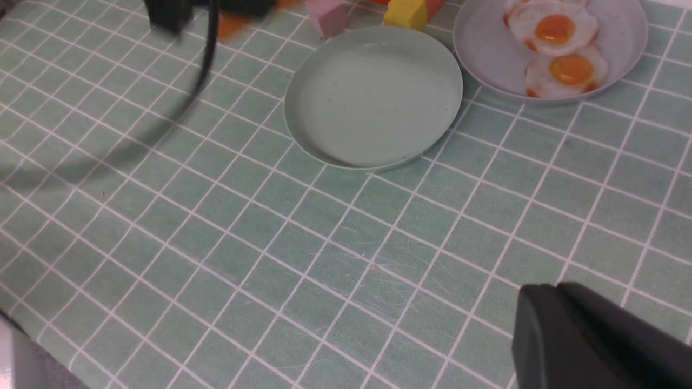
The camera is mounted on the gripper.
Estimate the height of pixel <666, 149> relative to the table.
Roughly 0.0 centimetres
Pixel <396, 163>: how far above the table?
Roughly 1.9 centimetres
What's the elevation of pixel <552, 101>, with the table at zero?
Roughly 1.6 centimetres
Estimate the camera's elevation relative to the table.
Roughly 40.6 centimetres
